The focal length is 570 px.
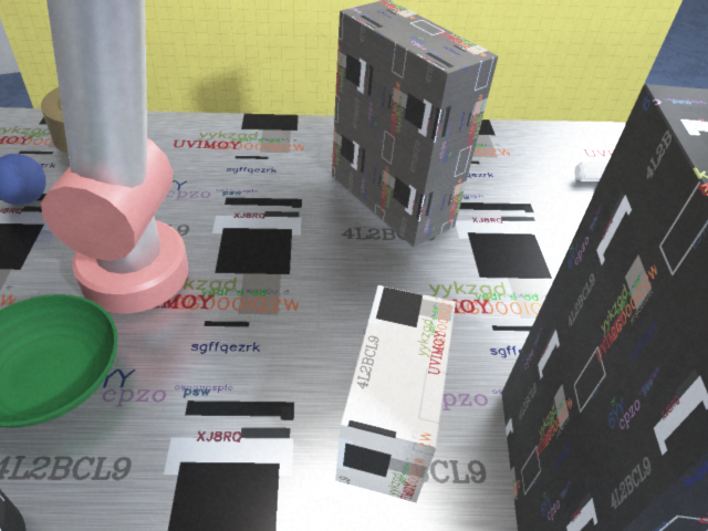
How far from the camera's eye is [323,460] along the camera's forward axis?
17.22 inches

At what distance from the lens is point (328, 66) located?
3.167 feet

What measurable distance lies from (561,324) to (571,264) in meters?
0.039

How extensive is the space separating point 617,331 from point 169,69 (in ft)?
2.884

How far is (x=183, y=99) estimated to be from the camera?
993mm

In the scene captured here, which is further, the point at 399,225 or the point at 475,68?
the point at 399,225

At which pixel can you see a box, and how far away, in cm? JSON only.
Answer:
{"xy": [396, 395], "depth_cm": 38.4}

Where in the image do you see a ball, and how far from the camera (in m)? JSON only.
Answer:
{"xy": [17, 179], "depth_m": 0.585}

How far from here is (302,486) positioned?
422 mm

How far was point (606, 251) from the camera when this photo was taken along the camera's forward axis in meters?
0.314

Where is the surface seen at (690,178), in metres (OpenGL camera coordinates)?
(0.139, 0.036, -0.242)

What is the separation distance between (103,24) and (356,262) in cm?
32.8

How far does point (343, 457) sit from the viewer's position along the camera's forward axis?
1.302ft

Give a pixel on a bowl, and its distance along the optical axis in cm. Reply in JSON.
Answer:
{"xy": [32, 361], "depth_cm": 47.6}

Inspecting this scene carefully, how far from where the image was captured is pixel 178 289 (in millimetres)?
543

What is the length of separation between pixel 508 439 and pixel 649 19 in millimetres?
801

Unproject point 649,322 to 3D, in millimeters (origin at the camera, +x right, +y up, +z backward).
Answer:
(132, -26, -261)

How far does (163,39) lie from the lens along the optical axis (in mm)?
916

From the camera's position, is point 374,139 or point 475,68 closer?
point 475,68
